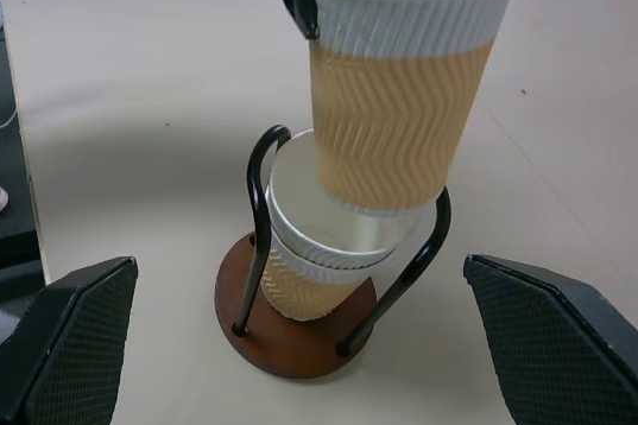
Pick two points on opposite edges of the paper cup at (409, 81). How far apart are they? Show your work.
Real size ≈ 5.3 cm
Endpoints: (311, 78), (478, 84)
Apparent size = √((478 - 311)² + (84 - 78)²) = 167 px
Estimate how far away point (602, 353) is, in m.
0.065
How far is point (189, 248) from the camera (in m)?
0.320
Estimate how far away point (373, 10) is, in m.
0.129
